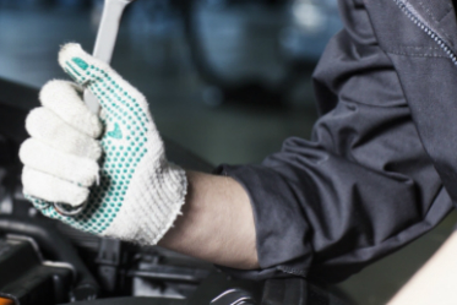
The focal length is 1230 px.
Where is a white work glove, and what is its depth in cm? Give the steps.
Pixel: (103, 162)
Opposite edges: (59, 54), (152, 243)
Apparent size = √((152 - 59)² + (243 - 54)²) = 211 px
True size ≈ 17.2 cm
Depth = focal length · true size / apparent size = 1230 · 17.2 / 211 = 100.3 cm
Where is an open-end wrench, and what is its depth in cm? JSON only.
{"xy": [108, 30], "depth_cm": 101.9}
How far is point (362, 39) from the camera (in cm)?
120.1
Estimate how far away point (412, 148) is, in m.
1.188
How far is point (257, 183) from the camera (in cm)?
115.6
